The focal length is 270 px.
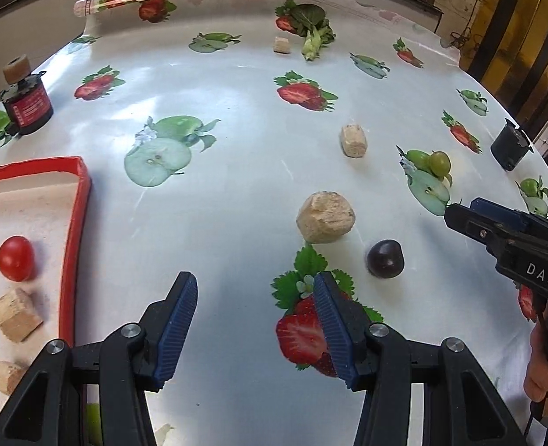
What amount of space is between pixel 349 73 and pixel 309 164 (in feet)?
0.725

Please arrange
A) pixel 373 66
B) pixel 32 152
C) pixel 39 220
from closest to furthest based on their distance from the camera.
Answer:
pixel 39 220
pixel 32 152
pixel 373 66

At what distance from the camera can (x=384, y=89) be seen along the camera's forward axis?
347 mm

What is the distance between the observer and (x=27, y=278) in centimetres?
13.4

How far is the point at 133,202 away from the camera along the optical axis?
7.41 inches

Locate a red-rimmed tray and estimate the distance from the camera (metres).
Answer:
(80,201), 0.153 metres

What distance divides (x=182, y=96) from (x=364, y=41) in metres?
0.410

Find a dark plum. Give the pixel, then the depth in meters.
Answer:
(386, 259), 0.175 meters

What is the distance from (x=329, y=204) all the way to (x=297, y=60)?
28.1cm

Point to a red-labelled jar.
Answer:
[28,106]

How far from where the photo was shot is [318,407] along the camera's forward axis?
13.6 cm

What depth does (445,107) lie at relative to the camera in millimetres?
370

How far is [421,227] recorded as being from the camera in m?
0.220

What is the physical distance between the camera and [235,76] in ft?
0.978

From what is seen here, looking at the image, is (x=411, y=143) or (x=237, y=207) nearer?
(x=237, y=207)

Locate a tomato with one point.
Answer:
(16, 258)

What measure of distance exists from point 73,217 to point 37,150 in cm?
15.2

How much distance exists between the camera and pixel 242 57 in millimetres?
329

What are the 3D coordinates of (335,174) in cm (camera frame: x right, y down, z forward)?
(5.4, -4.2, 23.3)

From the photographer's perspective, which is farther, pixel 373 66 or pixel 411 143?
pixel 373 66

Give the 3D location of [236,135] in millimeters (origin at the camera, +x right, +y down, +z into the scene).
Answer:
(-34, -80, 240)
